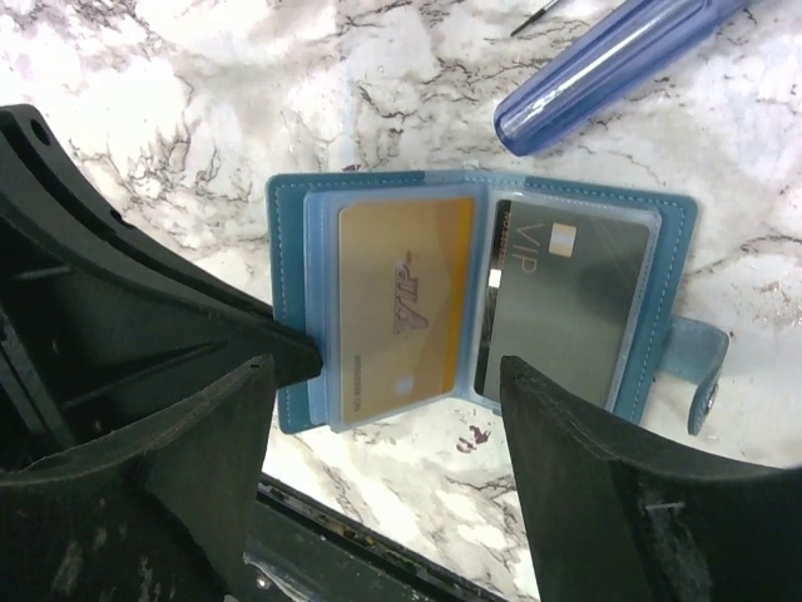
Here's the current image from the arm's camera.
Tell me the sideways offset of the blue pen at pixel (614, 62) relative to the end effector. Right 2.7 inches.
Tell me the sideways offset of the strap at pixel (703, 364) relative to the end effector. Right 4.3 inches.
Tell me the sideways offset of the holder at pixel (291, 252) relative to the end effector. Left 1.3 inches.
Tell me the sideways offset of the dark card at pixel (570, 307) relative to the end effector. Right 2.7 inches.
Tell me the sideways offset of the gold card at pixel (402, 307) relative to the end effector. Right 0.2 inches.
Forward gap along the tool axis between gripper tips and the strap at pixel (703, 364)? 0.4 inches.
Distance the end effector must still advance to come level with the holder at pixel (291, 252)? 1.5 inches.
